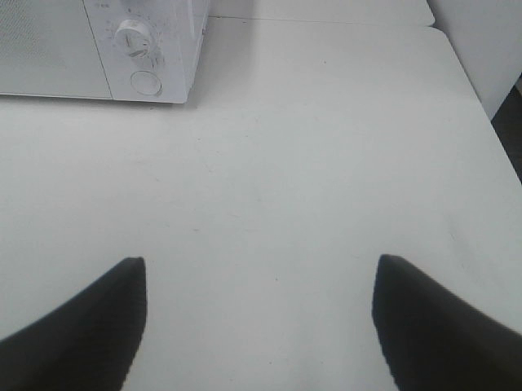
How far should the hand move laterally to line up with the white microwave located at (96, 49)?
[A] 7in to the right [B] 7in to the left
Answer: [B]
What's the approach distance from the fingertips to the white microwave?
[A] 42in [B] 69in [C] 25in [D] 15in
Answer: [D]
